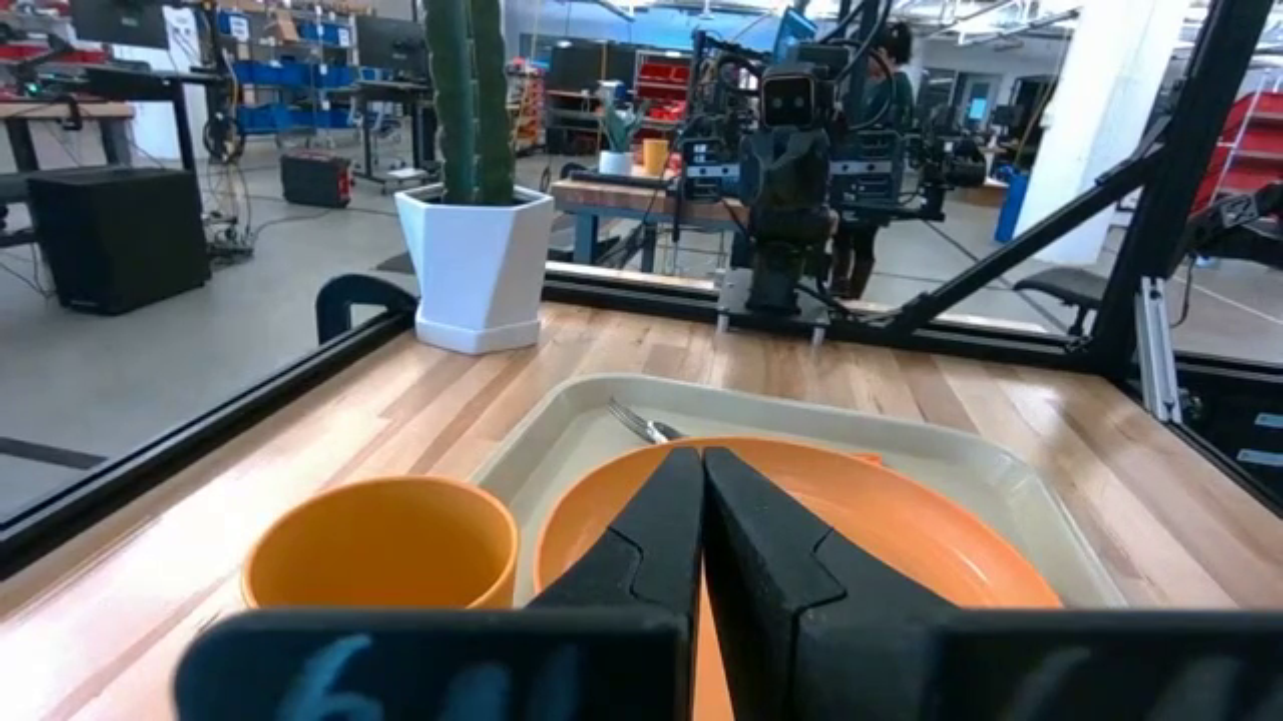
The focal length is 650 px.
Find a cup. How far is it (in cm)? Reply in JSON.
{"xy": [397, 541], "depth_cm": 22.3}
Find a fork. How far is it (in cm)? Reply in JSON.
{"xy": [652, 429], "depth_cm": 48.4}
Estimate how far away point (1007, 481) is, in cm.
45.0
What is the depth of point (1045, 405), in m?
0.609
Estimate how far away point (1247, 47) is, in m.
0.552
